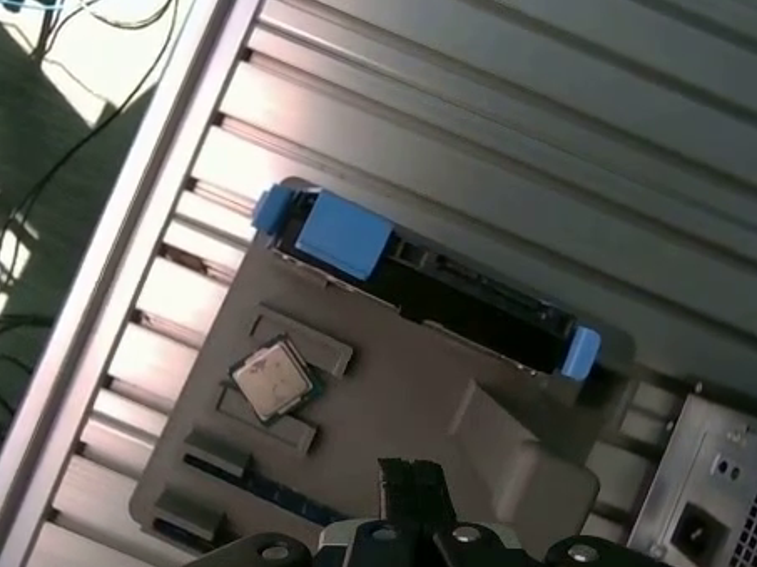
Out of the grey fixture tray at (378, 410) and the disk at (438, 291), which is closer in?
Should be the disk.
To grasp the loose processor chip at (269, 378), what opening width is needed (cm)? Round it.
It measures about 4 cm.
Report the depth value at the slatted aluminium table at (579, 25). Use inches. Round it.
The slatted aluminium table at (579, 25) sits about 15 in away.
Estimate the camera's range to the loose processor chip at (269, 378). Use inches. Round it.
It's 14 in away.
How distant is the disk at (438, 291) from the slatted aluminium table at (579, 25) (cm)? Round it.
About 24 cm, straight-line.
